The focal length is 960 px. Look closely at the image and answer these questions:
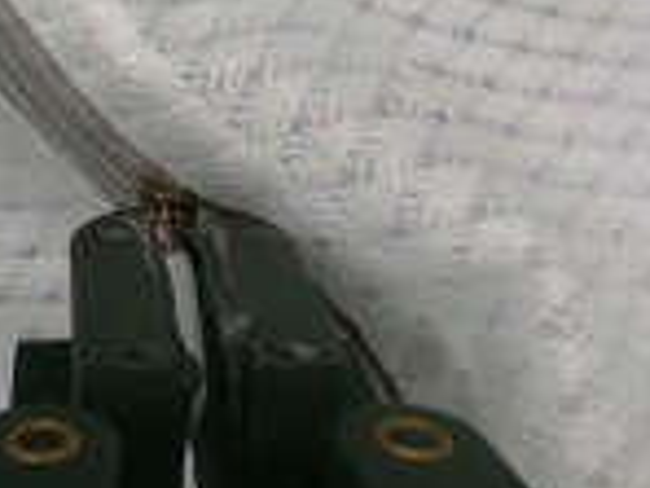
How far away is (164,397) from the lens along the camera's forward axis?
0.074 metres

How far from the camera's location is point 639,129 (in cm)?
13.9

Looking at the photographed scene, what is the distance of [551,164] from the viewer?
0.134 m

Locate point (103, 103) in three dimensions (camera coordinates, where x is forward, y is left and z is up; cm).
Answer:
(8.9, 2.1, 1.3)

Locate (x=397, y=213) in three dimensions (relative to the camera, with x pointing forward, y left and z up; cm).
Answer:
(9.5, -0.6, 0.3)

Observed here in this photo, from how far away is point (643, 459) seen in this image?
120 millimetres

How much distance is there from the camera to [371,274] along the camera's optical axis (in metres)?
0.097

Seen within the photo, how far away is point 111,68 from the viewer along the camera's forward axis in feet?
0.283

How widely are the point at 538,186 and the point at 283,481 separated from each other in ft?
0.195

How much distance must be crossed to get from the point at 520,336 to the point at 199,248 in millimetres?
33

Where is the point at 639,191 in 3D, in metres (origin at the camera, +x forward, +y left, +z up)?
(0.135, -0.039, 0.007)

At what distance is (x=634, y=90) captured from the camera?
142mm

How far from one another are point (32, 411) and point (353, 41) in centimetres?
5.8

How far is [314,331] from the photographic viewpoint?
0.258 ft

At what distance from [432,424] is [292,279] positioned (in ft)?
0.061

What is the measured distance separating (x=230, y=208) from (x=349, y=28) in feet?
0.089

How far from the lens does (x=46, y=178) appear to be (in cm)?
11.4

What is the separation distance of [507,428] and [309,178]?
32mm
